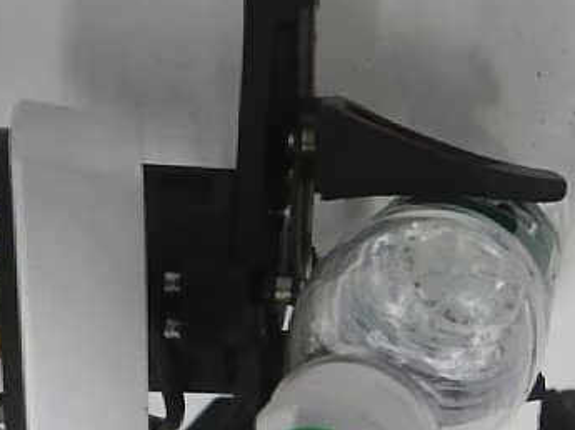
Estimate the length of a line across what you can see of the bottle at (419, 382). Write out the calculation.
Actual size ~ 5.6 cm
Endpoints: (290, 340), (511, 413)
Size in the image = sqrt((511 - 290)**2 + (413 - 340)**2) = 233 px
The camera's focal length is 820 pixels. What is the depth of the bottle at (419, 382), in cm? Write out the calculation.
Distance = focal length * actual size / size in the image = 820 * 5.6 / 233 = 19.7 cm
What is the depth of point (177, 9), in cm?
28.7
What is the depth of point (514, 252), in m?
0.200
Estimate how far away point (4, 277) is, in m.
0.147
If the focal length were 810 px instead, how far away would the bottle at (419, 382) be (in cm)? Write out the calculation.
Distance = focal length * actual size / size in the image = 810 * 5.6 / 233 = 19.5 cm
